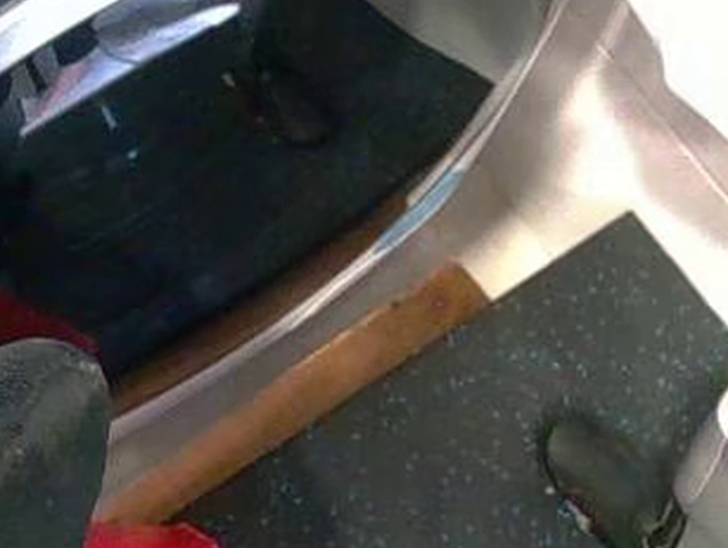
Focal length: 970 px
> Estimate the camera's range to pixel (190, 525). [cm]
The range from the camera to pixel (190, 525) is 69.8 cm.
> Taking 110 cm as the threshold, is pixel (411, 432) beyond it from the camera?
no
> I'd like to know which is nearer the camera: pixel (84, 515) or pixel (484, 361).
Of pixel (84, 515) and pixel (484, 361), the shallower in depth is pixel (84, 515).
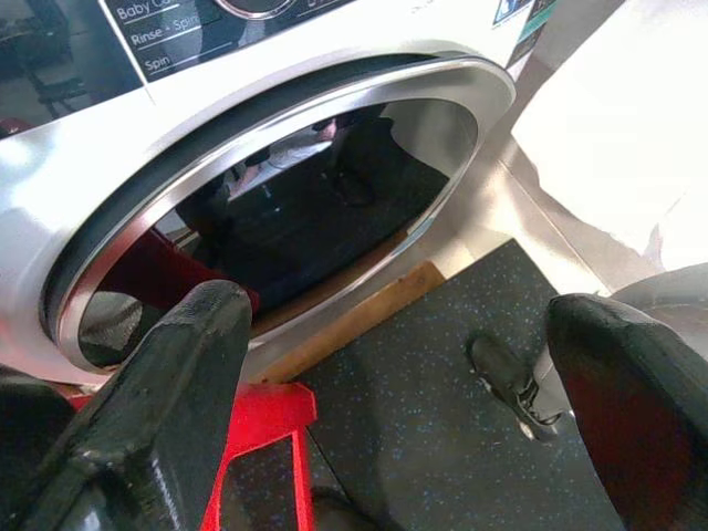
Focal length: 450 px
> Estimate the camera's range to pixel (87, 152). [cm]
The range from the camera to pixel (87, 152) is 19.6 cm.
> Taking 30 cm as the threshold, is pixel (23, 31) beyond it from the camera?
no
> I'd like to know which is nearer the camera: pixel (297, 464) or pixel (328, 113).
Of pixel (297, 464) and pixel (328, 113), the shallower in depth is pixel (328, 113).
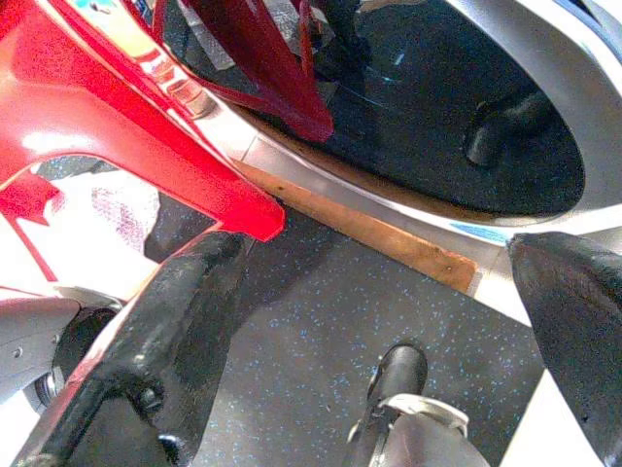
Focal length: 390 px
> Estimate the camera's range to pixel (19, 77). [cm]
The range from the camera to pixel (19, 77) is 25.1 cm.
> Taking 4 cm as the threshold, is pixel (563, 342) beyond it from the camera?
yes
> I'd like to know which is nearer the camera: pixel (257, 236) or pixel (170, 173).
Of pixel (257, 236) and pixel (170, 173), the shallower in depth is pixel (170, 173).
